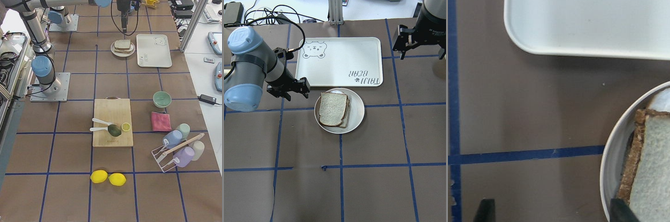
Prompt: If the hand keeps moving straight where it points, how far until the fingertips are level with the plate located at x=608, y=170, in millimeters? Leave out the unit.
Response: 114

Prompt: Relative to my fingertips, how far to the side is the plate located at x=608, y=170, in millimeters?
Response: right by 66

